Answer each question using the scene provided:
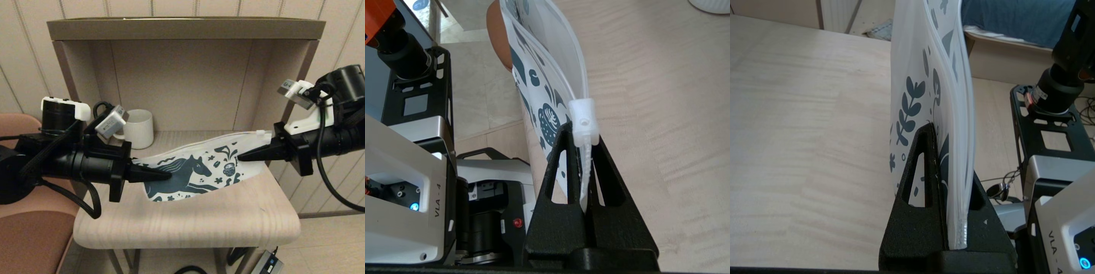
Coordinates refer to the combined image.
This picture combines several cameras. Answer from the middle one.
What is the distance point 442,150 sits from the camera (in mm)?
516

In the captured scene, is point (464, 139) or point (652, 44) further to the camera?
point (464, 139)

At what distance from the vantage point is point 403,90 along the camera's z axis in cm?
60.0

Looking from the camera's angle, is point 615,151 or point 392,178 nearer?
point 615,151

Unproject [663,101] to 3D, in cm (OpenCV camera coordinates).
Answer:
(13.0, -4.0, 26.8)

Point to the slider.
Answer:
[583, 122]

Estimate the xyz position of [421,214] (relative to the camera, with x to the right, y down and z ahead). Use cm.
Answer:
(-20.1, 12.3, 39.5)

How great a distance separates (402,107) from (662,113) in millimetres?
557

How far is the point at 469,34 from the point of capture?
1713mm

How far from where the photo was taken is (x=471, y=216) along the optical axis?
854mm

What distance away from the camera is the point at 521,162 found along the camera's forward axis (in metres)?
0.877

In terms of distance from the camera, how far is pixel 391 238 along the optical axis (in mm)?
328

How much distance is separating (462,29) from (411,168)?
163.7 centimetres

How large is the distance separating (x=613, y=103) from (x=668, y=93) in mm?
62

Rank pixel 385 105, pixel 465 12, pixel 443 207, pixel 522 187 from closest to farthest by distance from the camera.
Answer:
pixel 443 207
pixel 385 105
pixel 522 187
pixel 465 12

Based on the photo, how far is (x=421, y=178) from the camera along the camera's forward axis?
1.398ft

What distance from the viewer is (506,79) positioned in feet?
4.703

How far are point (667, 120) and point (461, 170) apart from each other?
30.30 inches
